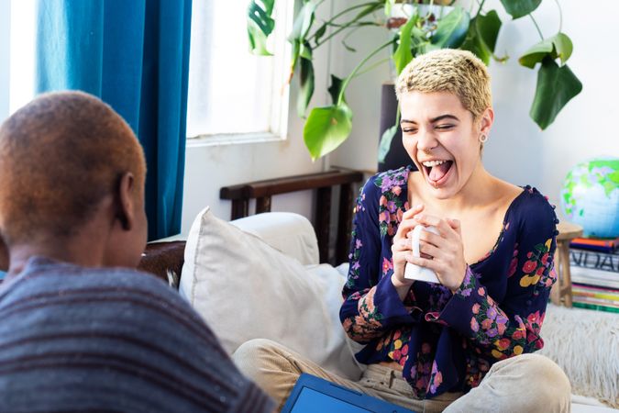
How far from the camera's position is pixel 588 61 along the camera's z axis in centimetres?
288

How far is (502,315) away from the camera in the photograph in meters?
1.45

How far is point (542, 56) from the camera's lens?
2.60 m

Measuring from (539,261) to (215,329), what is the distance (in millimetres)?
667

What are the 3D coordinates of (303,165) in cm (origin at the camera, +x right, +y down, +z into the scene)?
(-2, -16, 303)

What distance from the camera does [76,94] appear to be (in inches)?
30.9

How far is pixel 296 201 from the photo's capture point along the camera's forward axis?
118 inches

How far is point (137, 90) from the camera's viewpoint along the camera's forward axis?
1816 millimetres

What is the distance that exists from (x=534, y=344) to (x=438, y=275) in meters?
0.29

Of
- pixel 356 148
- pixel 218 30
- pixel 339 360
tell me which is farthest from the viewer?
pixel 356 148

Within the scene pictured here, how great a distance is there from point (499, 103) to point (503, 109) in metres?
0.03

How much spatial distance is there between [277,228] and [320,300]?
251 mm

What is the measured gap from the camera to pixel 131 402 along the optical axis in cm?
66

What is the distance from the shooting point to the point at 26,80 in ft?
5.81

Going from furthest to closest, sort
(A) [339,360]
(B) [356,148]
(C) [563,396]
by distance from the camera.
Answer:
(B) [356,148] → (A) [339,360] → (C) [563,396]

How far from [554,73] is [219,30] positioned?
45.0 inches

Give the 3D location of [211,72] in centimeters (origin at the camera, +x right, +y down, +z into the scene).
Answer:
(-32, -44, 250)

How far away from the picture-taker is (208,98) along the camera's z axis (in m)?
2.51

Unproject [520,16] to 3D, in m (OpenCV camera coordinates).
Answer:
(0.69, -0.62, 2.47)

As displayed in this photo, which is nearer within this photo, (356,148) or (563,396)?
(563,396)

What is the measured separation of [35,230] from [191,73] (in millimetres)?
1734

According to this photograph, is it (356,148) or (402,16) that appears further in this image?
(356,148)
